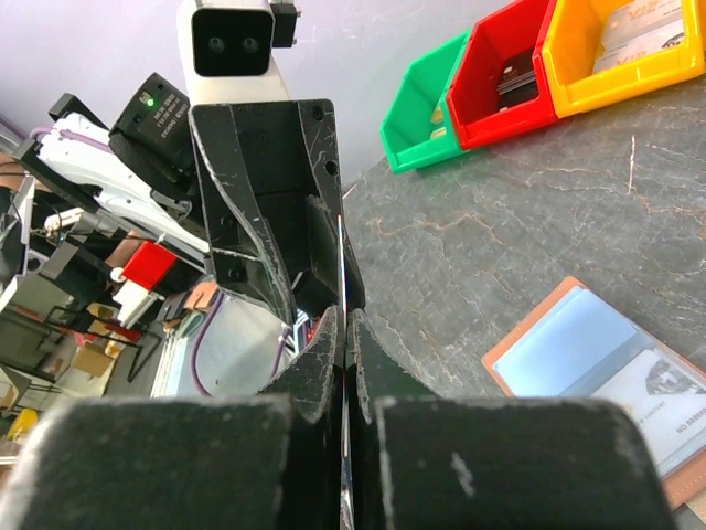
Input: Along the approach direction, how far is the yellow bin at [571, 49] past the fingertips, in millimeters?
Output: 370 mm.
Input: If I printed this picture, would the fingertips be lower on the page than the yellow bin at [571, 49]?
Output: Yes.
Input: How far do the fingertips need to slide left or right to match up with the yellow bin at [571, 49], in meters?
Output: 0.235 m right.
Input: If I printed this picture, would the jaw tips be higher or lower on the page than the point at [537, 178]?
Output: Lower.
